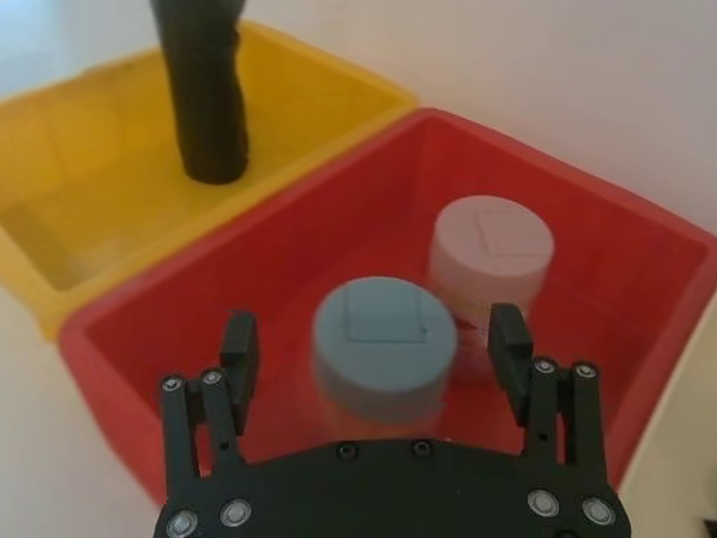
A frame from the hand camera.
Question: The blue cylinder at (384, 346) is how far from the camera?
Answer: 18.7 cm from the camera.

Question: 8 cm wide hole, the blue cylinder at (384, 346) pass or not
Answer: Yes

